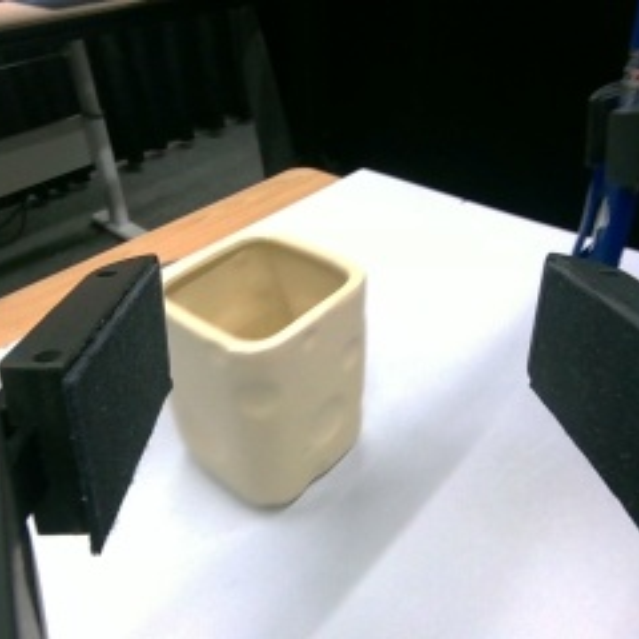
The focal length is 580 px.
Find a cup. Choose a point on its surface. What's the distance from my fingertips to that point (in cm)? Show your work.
Where the fingertips would meet: at (337, 295), depth: about 10.8 cm
Cup: at (272, 363), depth: about 22.9 cm
Forward = object depth - fingertip depth = 22.9 - 10.8 = 12.1 cm
Right of the fingertips: about -2.0 cm
Down from the fingertips: about 2.2 cm
Total distance = sqrt(forward^2 + right^2 + down^2) = sqrt(12.1^2 + (-2.0)^2 + 2.2^2) = 12.5 cm
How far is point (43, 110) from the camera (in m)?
1.977
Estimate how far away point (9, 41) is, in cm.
99.6
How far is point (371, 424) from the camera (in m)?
0.334
